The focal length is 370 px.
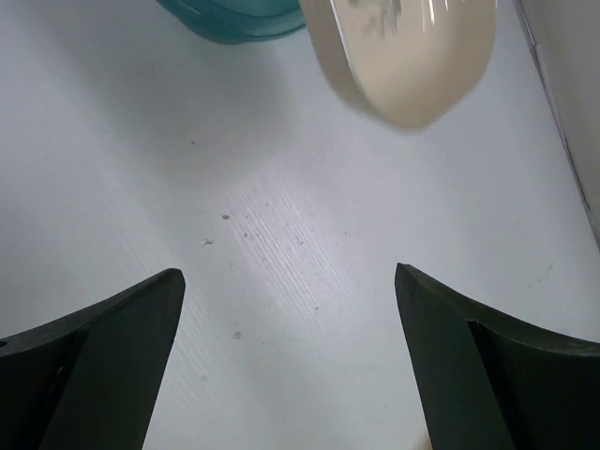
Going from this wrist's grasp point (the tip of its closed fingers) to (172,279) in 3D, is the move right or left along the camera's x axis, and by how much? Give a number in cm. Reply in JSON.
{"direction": "left", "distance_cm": 4.2}

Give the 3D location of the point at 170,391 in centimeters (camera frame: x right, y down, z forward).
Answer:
(-11.2, 14.0, 31.4)

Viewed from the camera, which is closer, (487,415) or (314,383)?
(487,415)

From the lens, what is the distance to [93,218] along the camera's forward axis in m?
0.289

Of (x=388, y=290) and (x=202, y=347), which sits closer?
(x=202, y=347)

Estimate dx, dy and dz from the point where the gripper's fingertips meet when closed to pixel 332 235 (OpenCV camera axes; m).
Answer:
(0.036, -0.011, 0.230)

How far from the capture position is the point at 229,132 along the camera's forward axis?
335 millimetres

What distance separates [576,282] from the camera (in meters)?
0.560

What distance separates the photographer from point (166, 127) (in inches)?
12.29

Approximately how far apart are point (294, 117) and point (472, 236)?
0.270 metres

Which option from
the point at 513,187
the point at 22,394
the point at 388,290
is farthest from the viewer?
the point at 513,187

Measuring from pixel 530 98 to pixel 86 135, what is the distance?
550 mm

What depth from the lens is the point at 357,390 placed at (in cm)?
39.3

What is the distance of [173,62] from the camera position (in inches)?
12.37

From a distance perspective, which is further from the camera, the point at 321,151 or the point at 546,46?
the point at 546,46

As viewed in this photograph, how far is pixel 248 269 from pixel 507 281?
0.358 meters

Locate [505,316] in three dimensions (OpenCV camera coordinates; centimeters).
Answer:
(4.9, 2.1, 8.8)

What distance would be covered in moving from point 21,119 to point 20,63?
0.041m

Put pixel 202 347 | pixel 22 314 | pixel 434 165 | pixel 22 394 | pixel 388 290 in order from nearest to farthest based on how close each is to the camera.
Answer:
pixel 22 394, pixel 22 314, pixel 202 347, pixel 388 290, pixel 434 165

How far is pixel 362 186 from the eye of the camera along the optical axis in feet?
1.294

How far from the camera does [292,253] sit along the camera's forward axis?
361 millimetres

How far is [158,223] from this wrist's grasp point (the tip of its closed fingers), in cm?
19.9

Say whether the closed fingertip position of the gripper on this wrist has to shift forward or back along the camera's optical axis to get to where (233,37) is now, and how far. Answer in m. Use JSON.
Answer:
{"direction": "forward", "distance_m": 0.112}

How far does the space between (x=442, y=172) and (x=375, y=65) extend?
0.246m

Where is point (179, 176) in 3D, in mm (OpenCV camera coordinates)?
(-105, -44, 317)

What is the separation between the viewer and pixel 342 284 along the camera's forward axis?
385 mm

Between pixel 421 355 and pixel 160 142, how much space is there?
272 mm
